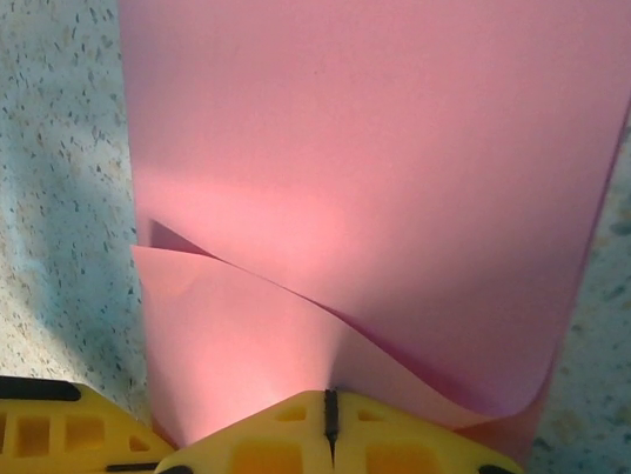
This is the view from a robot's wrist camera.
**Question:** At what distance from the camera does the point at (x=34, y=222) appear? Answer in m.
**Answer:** roughly 0.161 meters

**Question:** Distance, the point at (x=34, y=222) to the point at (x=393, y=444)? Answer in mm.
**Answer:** roughly 147 millimeters

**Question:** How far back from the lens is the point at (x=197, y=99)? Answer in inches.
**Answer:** roughly 3.9 inches

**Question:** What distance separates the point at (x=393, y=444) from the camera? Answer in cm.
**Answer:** roughly 7.0 centimeters

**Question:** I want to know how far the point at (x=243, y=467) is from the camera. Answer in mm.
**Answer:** roughly 70 millimeters

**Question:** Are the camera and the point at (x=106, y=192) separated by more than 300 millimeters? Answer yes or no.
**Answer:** no

